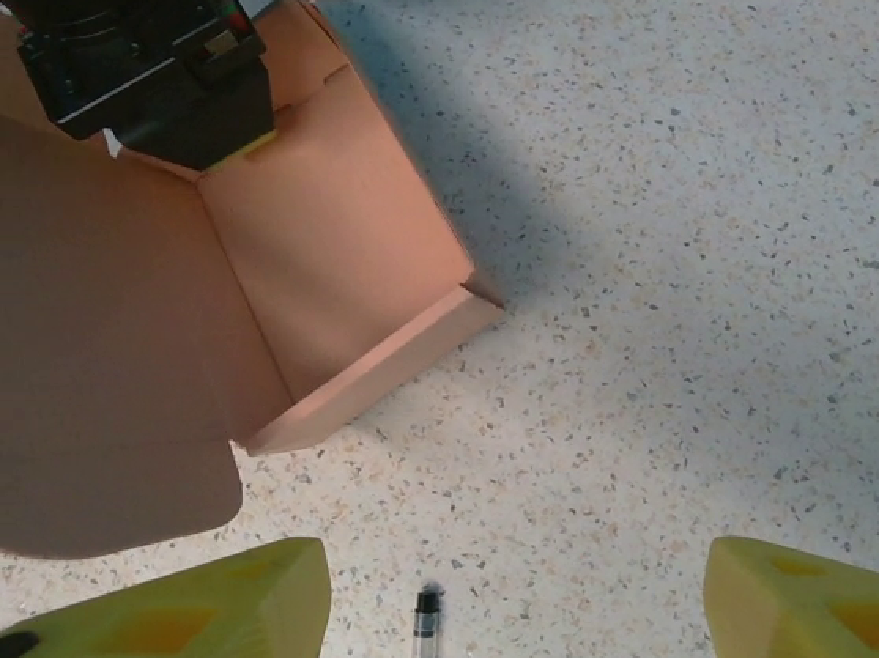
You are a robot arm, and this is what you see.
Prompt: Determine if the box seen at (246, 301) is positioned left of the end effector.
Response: Yes.

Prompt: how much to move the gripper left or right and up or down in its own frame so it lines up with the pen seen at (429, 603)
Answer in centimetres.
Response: Move the gripper 3.1 centimetres to the left and 12.1 centimetres down.

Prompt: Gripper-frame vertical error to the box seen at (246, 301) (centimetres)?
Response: You'd move 3.3 centimetres down.

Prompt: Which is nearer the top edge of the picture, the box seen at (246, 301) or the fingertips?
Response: The box seen at (246, 301) is nearer the top of the picture than the fingertips.

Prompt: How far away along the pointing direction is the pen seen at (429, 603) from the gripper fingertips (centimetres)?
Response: 9.6 centimetres or so.

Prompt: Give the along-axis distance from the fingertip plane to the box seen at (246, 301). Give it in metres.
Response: 0.181 metres.

